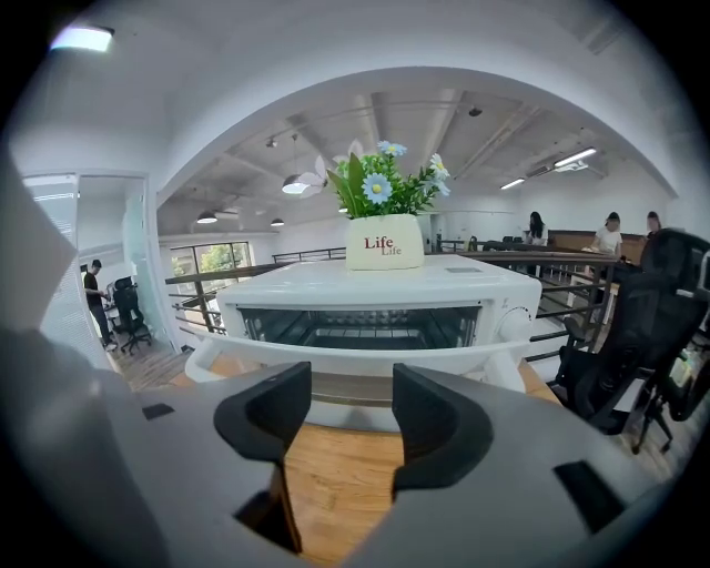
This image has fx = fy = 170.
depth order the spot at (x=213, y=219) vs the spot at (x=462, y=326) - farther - The spot at (x=213, y=219).
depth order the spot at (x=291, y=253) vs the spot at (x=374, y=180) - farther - The spot at (x=291, y=253).
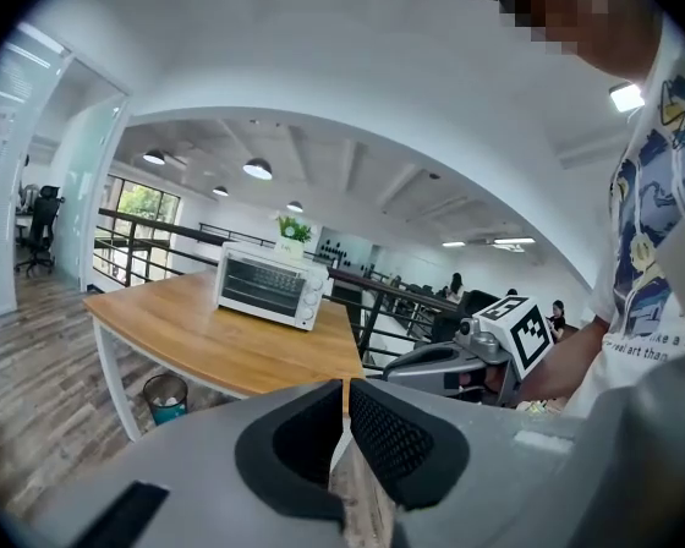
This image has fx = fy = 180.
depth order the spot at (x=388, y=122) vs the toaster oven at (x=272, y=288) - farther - The spot at (x=388, y=122).
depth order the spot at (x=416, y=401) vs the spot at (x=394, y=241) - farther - The spot at (x=394, y=241).
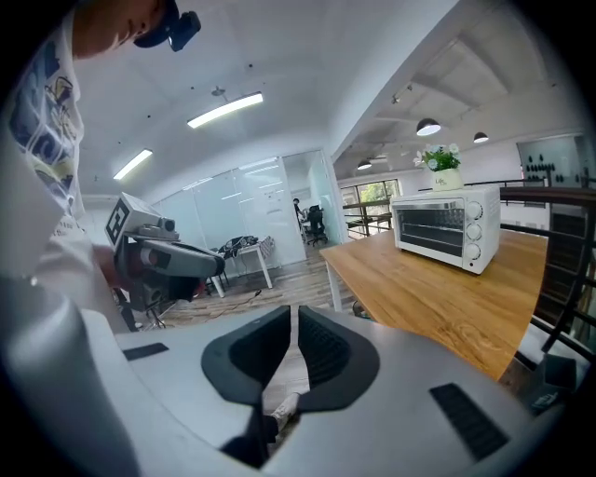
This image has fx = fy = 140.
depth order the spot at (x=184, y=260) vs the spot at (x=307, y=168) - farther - The spot at (x=307, y=168).
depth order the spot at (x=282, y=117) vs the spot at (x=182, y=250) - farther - The spot at (x=282, y=117).
